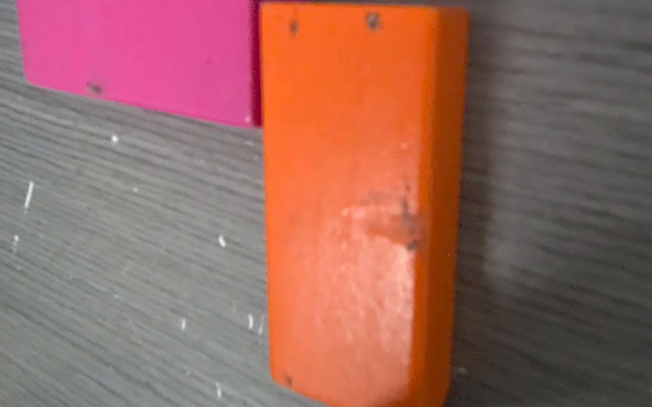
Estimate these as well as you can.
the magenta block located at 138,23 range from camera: 88 mm.
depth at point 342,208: 75 mm.
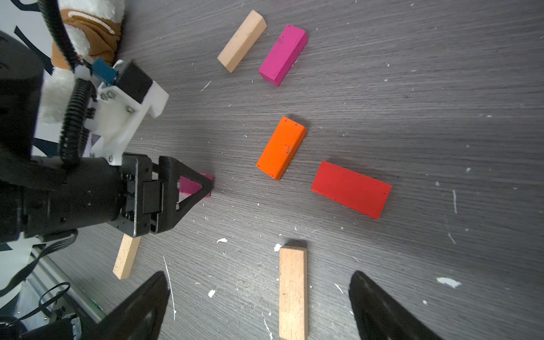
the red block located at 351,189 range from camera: 168 mm.
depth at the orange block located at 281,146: 205 mm.
